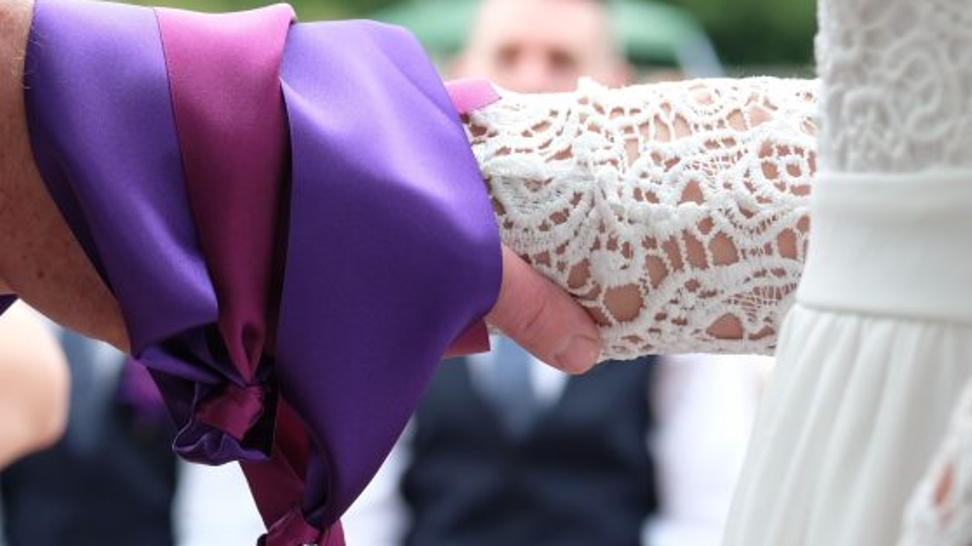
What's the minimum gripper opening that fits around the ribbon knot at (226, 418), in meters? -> 0.029
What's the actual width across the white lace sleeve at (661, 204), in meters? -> 0.083
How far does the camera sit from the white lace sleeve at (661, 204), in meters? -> 0.821
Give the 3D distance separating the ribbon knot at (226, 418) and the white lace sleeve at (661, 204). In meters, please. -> 0.146
